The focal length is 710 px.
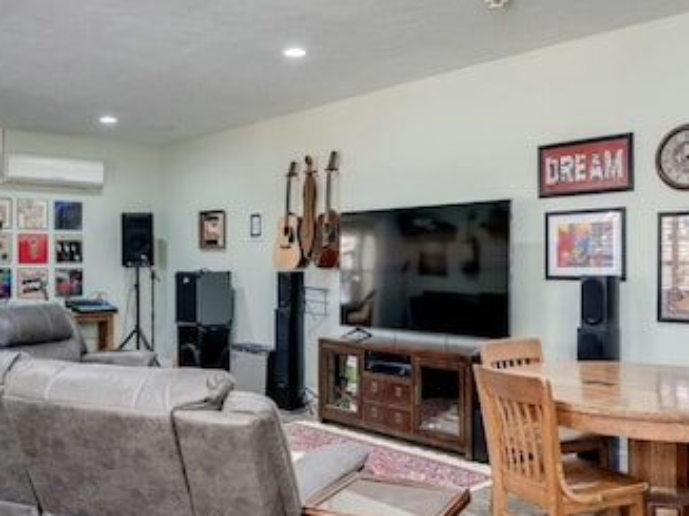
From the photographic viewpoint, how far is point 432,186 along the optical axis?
16.7 ft

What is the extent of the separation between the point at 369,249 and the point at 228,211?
2.23m

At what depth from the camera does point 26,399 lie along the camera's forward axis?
6.36ft

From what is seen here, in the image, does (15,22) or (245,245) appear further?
(245,245)

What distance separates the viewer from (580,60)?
4265 mm

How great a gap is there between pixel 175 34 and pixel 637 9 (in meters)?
2.51

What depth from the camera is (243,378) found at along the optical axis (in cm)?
606

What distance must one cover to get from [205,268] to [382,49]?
11.9 ft

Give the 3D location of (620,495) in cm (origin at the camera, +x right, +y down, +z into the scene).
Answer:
(93, 81, 246)

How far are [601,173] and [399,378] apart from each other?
71.2 inches

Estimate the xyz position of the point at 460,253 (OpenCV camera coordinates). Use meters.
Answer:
(0.74, -0.03, 4.64)

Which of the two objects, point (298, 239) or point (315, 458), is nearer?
point (315, 458)

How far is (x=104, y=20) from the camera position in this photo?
3779mm

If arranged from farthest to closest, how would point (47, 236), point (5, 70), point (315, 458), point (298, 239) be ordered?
point (47, 236)
point (298, 239)
point (5, 70)
point (315, 458)

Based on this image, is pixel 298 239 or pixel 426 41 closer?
pixel 426 41

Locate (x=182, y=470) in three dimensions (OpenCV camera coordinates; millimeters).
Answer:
(-426, 556, 1820)

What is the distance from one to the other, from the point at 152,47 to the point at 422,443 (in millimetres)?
3040

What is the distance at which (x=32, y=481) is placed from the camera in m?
2.08

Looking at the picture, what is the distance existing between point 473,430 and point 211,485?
2.75 meters

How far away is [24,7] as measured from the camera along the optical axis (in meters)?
3.55

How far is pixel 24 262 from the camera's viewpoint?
703 centimetres

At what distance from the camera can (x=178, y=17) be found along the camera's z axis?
148 inches

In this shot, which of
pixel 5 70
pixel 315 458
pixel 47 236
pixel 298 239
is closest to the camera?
pixel 315 458
